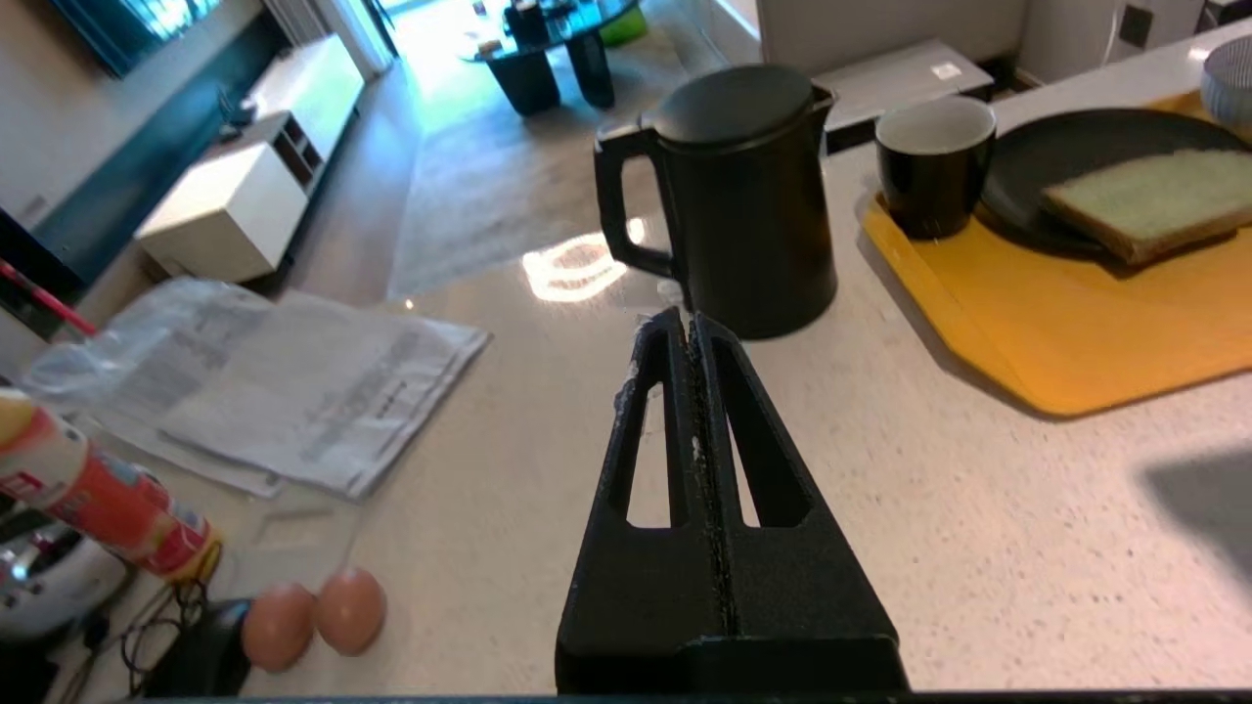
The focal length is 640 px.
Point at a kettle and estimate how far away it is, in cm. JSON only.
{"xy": [742, 196], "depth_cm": 46.2}
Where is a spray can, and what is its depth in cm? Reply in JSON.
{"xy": [97, 488], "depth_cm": 48.6}
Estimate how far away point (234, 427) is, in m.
0.698
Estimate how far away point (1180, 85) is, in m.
0.611
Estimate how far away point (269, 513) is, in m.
0.603
